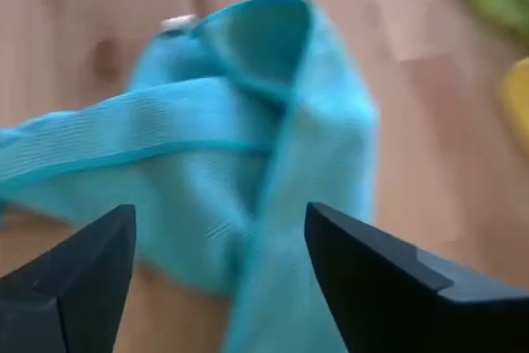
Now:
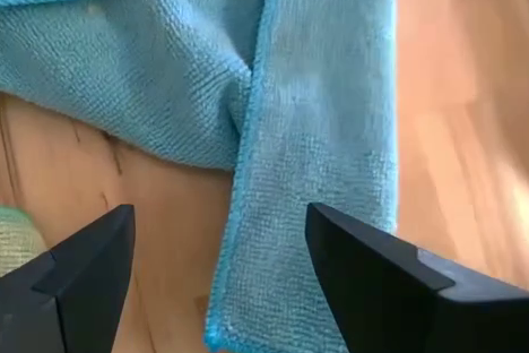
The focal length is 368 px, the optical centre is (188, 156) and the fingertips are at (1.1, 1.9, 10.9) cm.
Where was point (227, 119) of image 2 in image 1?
[229, 261]
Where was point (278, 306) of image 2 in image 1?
out of view
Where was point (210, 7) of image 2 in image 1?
[222, 173]
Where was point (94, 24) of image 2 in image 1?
[135, 182]
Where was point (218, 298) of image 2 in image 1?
out of view
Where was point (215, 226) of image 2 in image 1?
[216, 340]
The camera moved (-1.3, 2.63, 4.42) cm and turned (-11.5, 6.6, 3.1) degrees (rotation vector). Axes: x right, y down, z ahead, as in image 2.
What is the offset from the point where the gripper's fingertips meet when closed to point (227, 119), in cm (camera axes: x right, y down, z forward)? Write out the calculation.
Match in image 1: (229, 261)
Lens distortion: small
With the camera's turn undone = (229, 261) rotated by (11.5, -6.6, -3.1) degrees = (189, 183)
Disparity in y = 183 - 119 = 64 px
Pixels from centre = 183 - 156 = 27 px
Depth = (focal length * move down - pixels from centre * move ahead) / disparity = (368 * 2.63 - 27 * 4.42) / 64 = (967.84 - 119.34) / 64 = 848.5 / 64 = 13.3 cm
Right of the camera = (x - centre x) * depth / focal length = (227 - 188) * 13.3 / 368 = 1.4 cm
Down from the camera = (y - centre y) * depth / focal length = (119 - 156) * 13.3 / 368 = -1.3 cm
Offset = (right, down, depth) - fingertips = (1.4, -1.3, 13.3) - (1.1, 1.9, 10.9) = (0.3, -3.2, 2.4) cm
Between the fingers? no
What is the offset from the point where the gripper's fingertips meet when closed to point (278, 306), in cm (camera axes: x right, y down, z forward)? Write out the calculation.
Match in image 1: out of view, so can't triangulate
Depth ≈ 12.1 cm
Right of the camera = (x - centre x) * depth / focal length = (278 - 188) * 12.1 / 368 = 3.0 cm
Down from the camera = (y - centre y) * depth / focal length = (306 - 156) * 12.1 / 368 = 4.9 cm
Offset = (right, down, depth) - fingertips = (3.0, 4.9, 12.1) - (1.1, 1.9, 10.9) = (1.9, 3.0, 1.2) cm
Between the fingers? no
